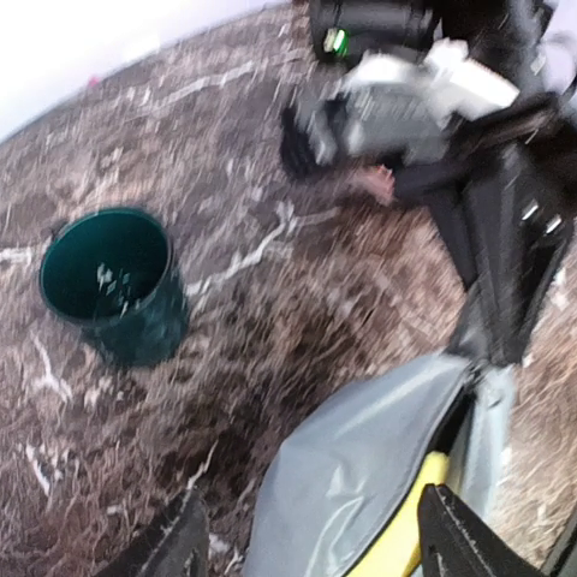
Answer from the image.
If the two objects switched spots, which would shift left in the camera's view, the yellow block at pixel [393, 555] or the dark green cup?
The yellow block

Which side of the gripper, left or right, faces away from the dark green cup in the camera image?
Right

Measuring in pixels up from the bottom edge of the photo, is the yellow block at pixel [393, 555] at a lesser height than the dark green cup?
Yes

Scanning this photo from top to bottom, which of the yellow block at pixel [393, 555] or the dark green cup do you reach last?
The yellow block

